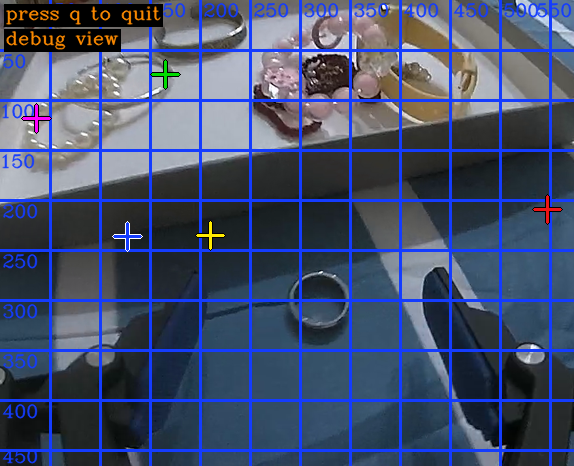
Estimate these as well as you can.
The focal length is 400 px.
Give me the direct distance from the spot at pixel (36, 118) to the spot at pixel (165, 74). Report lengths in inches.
3.5
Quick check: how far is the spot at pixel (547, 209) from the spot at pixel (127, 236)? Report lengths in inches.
7.5
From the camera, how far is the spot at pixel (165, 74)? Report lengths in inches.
9.1
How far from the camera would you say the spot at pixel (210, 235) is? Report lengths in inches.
6.3
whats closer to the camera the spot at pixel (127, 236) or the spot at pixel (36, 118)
spot at pixel (127, 236)
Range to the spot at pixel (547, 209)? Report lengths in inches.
6.3
